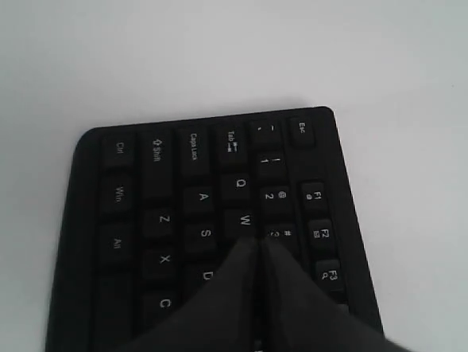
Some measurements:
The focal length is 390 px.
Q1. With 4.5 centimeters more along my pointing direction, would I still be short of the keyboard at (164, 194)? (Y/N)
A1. Y

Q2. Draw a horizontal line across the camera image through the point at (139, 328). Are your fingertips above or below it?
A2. Above.

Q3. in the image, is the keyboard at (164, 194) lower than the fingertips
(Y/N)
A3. N.

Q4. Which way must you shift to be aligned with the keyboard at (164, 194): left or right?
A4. Left.

